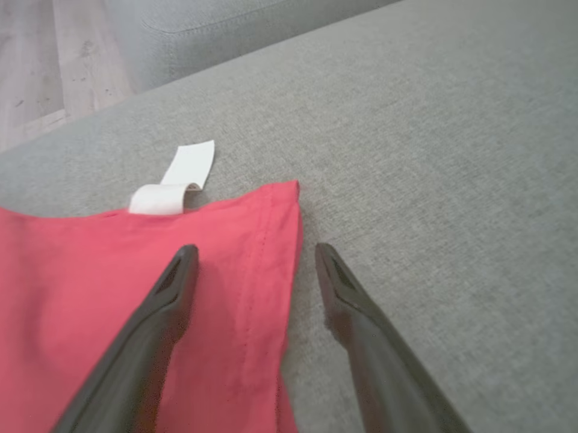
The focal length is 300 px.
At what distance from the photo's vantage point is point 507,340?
0.10 meters

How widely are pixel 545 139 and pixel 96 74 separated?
1188 mm

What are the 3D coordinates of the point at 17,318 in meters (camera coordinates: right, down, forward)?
(-0.090, 0.034, 0.085)

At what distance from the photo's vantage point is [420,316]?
0.11m

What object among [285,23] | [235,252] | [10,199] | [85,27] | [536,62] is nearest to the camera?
[235,252]

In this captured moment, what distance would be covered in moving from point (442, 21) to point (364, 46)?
0.07 m

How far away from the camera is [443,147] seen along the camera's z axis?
0.15 meters

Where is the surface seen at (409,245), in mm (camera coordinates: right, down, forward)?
(48, 12, 125)

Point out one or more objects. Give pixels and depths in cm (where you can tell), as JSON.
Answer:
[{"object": "red cloth", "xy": [20, 289], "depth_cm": 9.3}, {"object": "white tag", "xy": [177, 180]}]

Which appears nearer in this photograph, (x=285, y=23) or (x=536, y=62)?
(x=536, y=62)

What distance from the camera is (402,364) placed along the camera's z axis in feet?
0.21

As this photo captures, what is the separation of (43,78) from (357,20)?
47.03 inches

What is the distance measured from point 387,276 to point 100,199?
0.15 m

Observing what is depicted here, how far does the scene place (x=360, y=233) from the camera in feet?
0.42

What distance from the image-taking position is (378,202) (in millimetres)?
137

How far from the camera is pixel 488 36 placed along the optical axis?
8.57 inches

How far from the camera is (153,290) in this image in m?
0.08

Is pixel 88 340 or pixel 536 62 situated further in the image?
pixel 536 62
